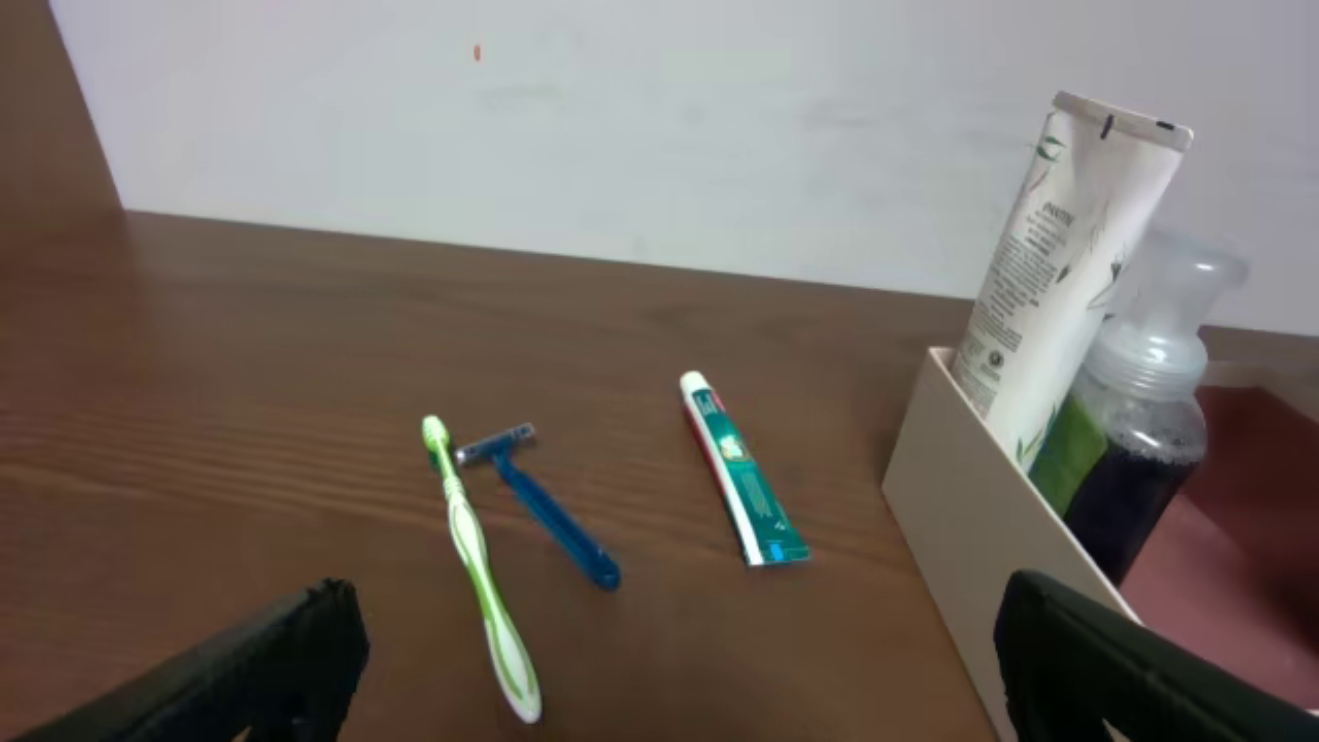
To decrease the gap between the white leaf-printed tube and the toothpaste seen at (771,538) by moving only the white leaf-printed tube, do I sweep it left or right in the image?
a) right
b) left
b
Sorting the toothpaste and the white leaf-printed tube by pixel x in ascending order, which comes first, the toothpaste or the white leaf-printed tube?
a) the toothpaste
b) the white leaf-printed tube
a
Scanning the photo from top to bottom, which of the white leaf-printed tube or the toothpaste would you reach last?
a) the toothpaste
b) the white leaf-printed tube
a
